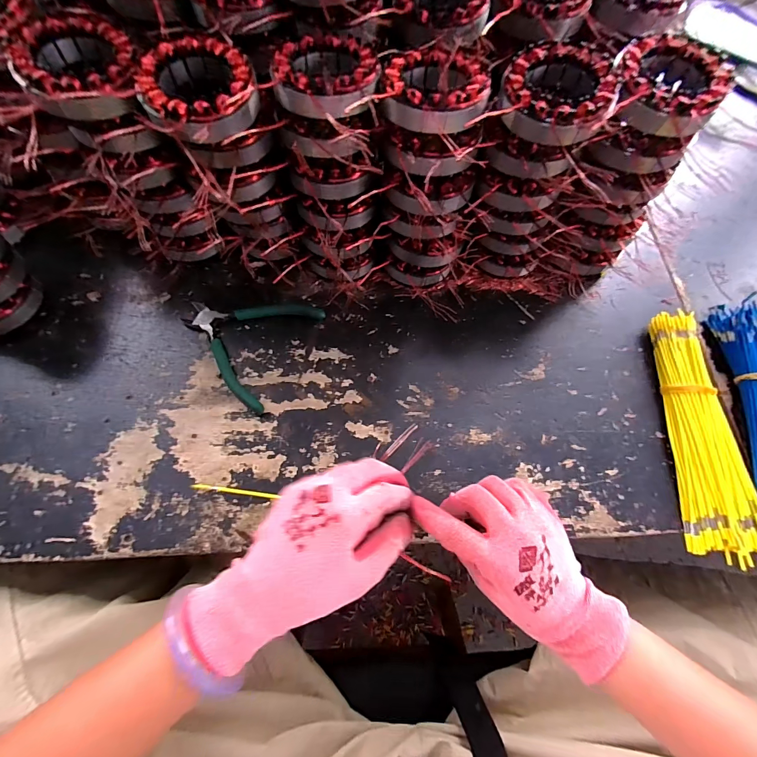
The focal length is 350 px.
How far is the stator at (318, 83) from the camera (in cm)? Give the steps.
Opposite edges: (270, 74), (380, 74)
Real span across the view ≈ 8.9 cm
Span in pixels = 380 − 270 = 110 px
Depth = focal length × real span / span in pixels = 350 × 8.9 / 110 = 28.3 cm
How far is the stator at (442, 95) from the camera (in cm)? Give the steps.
Opposite edges: (380, 90), (491, 90)
Real span across the view ≈ 8.9 cm
Span in pixels = 491 − 380 = 111 px
Depth = focal length × real span / span in pixels = 350 × 8.9 / 111 = 28.1 cm
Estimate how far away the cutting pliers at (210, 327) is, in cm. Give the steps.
Opposite edges: (182, 320), (323, 319)
Real span across the view ≈ 15.5 cm
Span in pixels = √((323 − 182)² + (320 − 319)²) = 141 px
Depth = focal length × real span / span in pixels = 350 × 15.5 / 141 = 38.5 cm
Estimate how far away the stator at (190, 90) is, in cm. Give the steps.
Opposite edges: (136, 91), (258, 92)
Real span across the view ≈ 9.7 cm
Span in pixels = √((258 − 136)² + (92 − 91)²) = 122 px
Depth = focal length × real span / span in pixels = 350 × 9.7 / 122 = 27.8 cm
